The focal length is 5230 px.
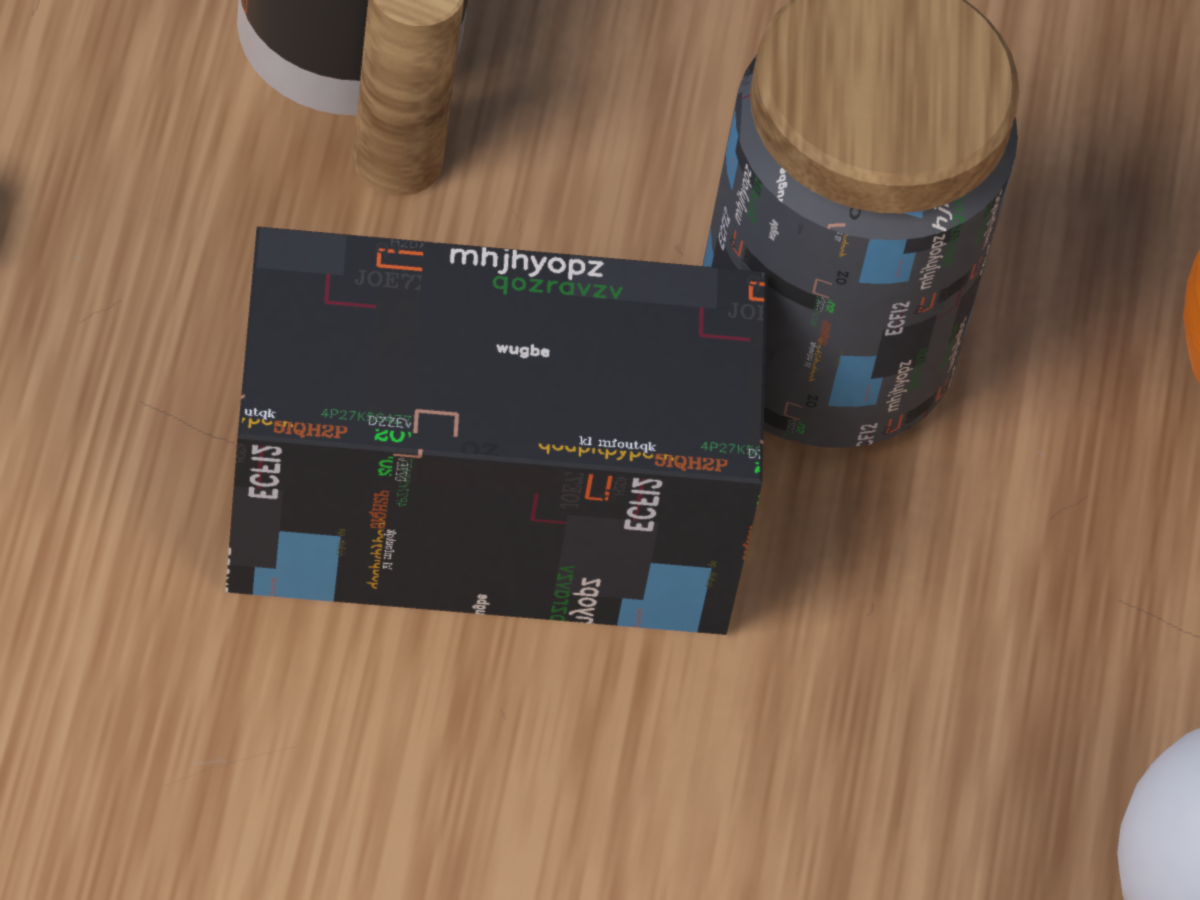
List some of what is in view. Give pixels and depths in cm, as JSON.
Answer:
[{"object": "box", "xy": [498, 431], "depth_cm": 121.2}]

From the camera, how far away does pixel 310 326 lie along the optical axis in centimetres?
122.3

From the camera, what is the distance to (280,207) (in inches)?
52.21

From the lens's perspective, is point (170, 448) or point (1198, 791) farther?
point (170, 448)

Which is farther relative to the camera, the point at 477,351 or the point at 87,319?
the point at 87,319

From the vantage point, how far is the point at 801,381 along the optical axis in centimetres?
127.4

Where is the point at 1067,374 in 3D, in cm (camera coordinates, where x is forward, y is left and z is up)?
(132.3, -11.8, 1.9)

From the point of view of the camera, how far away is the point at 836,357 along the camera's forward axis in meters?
1.263

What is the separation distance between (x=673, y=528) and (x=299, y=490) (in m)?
0.088

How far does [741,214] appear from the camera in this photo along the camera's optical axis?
1244mm

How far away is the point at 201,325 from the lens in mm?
1304

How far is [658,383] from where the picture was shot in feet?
4.015

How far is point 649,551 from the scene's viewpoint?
123.9 centimetres

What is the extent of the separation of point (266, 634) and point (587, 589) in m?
0.078

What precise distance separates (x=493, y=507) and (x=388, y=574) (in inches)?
1.60

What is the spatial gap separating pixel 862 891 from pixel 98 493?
210 mm

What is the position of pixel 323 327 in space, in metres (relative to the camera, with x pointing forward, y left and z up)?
(1.223, 0.065, 0.029)
